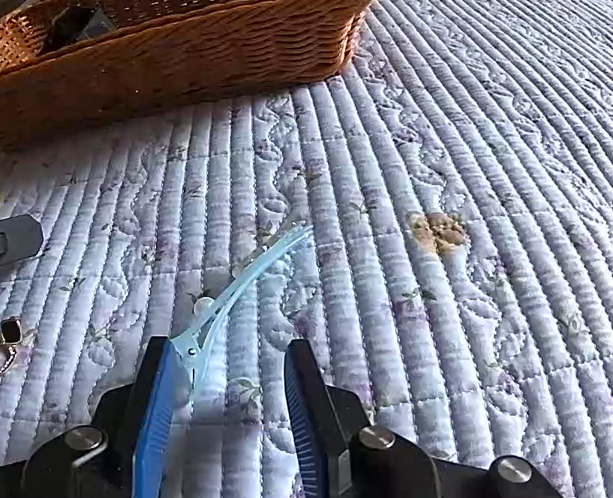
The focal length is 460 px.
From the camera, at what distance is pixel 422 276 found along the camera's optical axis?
156 mm

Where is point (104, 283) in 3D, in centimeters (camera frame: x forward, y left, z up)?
(17.1, 7.9, -1.4)

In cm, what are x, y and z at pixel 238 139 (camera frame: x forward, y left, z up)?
(22.3, 3.3, 5.4)

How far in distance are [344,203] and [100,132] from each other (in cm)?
15.8

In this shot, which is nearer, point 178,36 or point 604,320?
point 604,320

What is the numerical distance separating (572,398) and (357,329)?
0.244 feet

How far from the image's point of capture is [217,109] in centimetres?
24.7

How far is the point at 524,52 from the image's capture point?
0.870 feet

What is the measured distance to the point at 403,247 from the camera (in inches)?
6.52

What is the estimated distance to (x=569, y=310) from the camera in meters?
0.139

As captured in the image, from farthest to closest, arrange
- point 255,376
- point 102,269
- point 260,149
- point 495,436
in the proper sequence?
point 260,149 > point 102,269 > point 255,376 > point 495,436

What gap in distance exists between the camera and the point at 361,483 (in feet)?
0.251

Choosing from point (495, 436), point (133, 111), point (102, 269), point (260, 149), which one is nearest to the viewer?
point (495, 436)

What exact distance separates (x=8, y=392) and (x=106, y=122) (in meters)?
0.175

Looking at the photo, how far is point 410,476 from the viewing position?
0.238 ft

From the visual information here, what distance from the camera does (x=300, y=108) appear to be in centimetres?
23.7

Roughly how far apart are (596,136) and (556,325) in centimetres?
12.5

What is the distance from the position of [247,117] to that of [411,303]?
14.0 cm

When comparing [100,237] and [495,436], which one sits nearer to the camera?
[495,436]

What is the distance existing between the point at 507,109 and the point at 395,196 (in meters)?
0.097

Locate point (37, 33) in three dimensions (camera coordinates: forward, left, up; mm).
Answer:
(318, 226, 188)

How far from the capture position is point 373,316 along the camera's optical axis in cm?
14.8

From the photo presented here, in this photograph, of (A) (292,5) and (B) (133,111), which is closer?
(A) (292,5)
